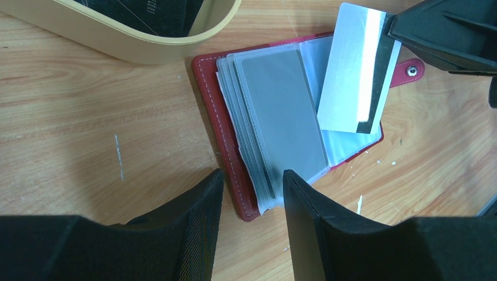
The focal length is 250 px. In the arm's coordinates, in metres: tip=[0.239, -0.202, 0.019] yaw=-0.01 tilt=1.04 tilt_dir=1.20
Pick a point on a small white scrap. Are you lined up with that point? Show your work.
Small white scrap: pixel (359, 203)
Going straight down, the gripper lands at: (251, 174)
Error right in the image ≈ 0.123 m
Error up in the image ≈ -0.028 m
Image right, in the arm's axes = (cos(yaw), sin(yaw)) = (cos(-0.01), sin(-0.01)) = (1.000, -0.010)
Image up, in the arm's axes = (-sin(yaw), cos(yaw)) = (0.010, 1.000)
Move = error right × image right + error up × image up = 0.123 × (1.000, -0.010) + (-0.028) × (0.010, 1.000) = (0.123, -0.029) m
New position = tip + move = (0.239, -0.202) + (0.123, -0.029) = (0.362, -0.231) m
Length of the move = √(0.123² + (-0.029)²) = 0.126 m
Lined up (within 0.02 m)? 0.126 ≥ 0.02, so no
